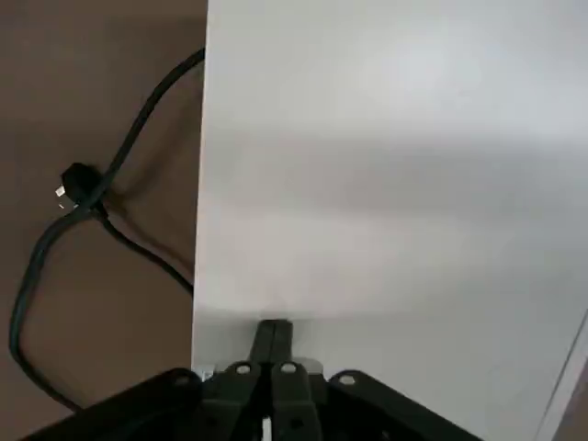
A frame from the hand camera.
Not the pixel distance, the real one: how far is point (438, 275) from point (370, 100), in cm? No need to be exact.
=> 8 cm
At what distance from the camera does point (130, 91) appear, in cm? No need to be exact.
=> 31 cm
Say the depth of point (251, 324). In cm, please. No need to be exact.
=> 15 cm
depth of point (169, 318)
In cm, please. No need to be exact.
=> 38 cm
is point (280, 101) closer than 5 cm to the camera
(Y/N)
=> N
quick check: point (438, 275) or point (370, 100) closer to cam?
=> point (370, 100)
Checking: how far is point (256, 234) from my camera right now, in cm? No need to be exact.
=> 14 cm
